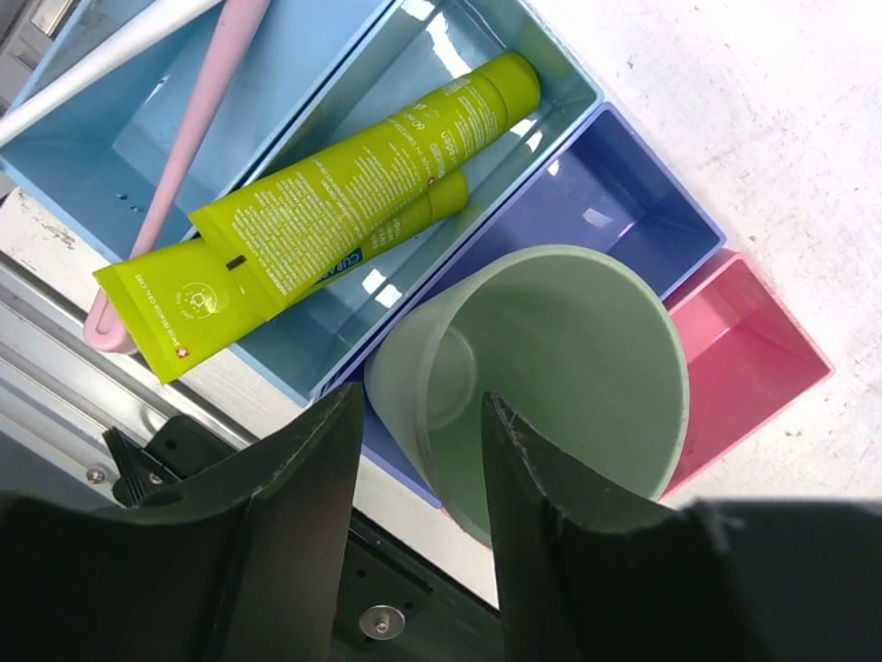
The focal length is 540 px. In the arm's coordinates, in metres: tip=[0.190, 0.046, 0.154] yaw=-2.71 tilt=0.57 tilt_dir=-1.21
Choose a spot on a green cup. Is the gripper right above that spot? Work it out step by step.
Green cup: pixel (556, 327)
Spot straight below the gripper: (420, 399)
Error right in the picture ~ 0.049 m
Error up in the picture ~ 0.004 m
Picture right, in the arm's axes = (cos(yaw), sin(yaw)) = (cos(-2.71), sin(-2.71)) = (-0.908, -0.418)
Picture up, in the arm's axes = (-sin(yaw), cos(yaw)) = (0.418, -0.908)
Move = error right * picture right + error up * picture up = 0.049 * (-0.908, -0.418) + 0.004 * (0.418, -0.908) = (-0.043, -0.024) m
New position = tip + move = (0.190, 0.046) + (-0.043, -0.024) = (0.147, 0.022) m
Length of the move = sqrt((-0.043)**2 + (-0.024)**2) = 0.049 m
Lined up (within 0.02 m)? 0.049 >= 0.02, so no
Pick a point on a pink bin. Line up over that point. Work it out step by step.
Pink bin: pixel (751, 359)
Spot straight below the gripper: (420, 399)
Error right in the picture ~ 0.160 m
Error up in the picture ~ -0.028 m, ignoring height (the point only appears above the landing spot because of the viewpoint)
Picture right, in the arm's axes = (cos(yaw), sin(yaw)) = (cos(-2.71), sin(-2.71)) = (-0.908, -0.418)
Picture up, in the arm's axes = (-sin(yaw), cos(yaw)) = (0.418, -0.908)
Move = error right * picture right + error up * picture up = 0.160 * (-0.908, -0.418) + (-0.028) * (0.418, -0.908) = (-0.157, -0.041) m
New position = tip + move = (0.190, 0.046) + (-0.157, -0.041) = (0.033, 0.005) m
Length of the move = sqrt((-0.157)**2 + (-0.041)**2) = 0.162 m
Lined up before moving (within 0.02 m)? 0.162 >= 0.02, so no
